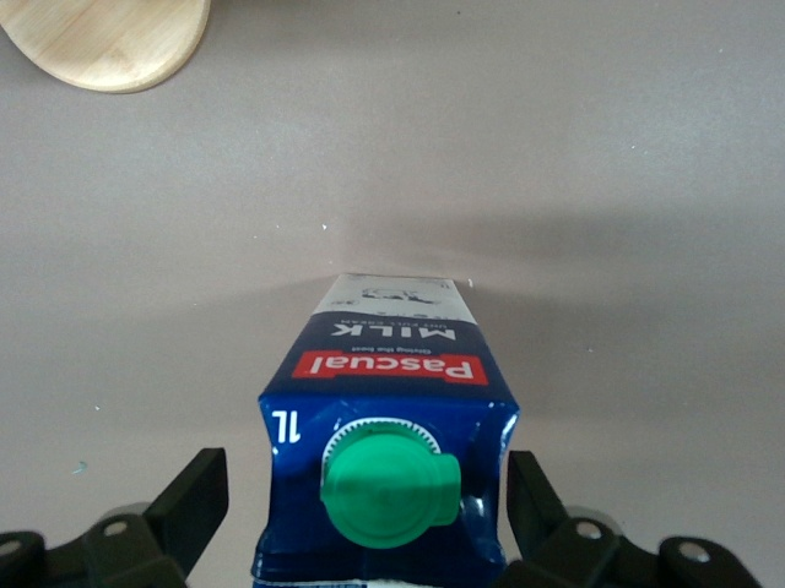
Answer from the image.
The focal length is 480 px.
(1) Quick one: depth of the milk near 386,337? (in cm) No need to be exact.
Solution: Depth: 18cm.
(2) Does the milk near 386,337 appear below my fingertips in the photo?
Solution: No.
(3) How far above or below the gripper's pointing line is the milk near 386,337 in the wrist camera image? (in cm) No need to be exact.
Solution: A correction of 5cm up.
